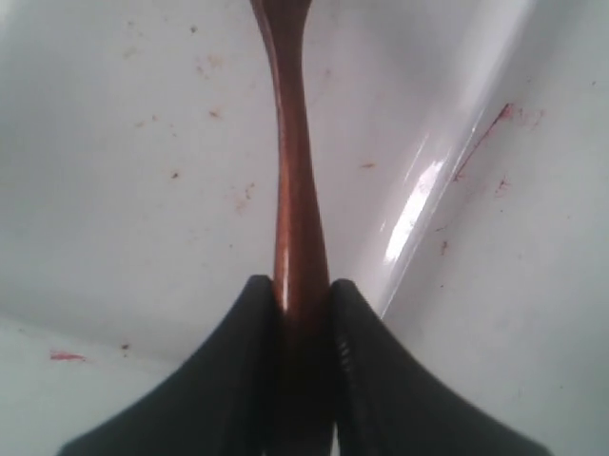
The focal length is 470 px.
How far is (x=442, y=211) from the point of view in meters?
0.21

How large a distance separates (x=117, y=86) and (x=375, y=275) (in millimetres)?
127

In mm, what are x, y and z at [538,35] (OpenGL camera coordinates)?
(102, 74, -206)

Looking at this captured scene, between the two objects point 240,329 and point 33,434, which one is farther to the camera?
point 33,434

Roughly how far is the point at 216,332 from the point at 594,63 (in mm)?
212

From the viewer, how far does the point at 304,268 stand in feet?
0.33

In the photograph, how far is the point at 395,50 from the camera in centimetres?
19.2

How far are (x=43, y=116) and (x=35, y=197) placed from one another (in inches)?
1.15

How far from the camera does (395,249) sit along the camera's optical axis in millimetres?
203

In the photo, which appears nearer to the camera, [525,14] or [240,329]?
[240,329]

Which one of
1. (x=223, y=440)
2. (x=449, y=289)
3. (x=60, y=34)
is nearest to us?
(x=223, y=440)

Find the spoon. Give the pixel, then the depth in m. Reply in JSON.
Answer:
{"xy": [296, 170], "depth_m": 0.108}

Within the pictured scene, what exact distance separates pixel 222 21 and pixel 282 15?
70 mm

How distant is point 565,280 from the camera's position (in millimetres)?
226

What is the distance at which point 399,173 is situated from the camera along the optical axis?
0.20 metres

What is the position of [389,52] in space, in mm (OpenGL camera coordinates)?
(35, 63, -192)

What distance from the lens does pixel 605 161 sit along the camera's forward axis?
22.2cm

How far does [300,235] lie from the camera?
10.3 centimetres
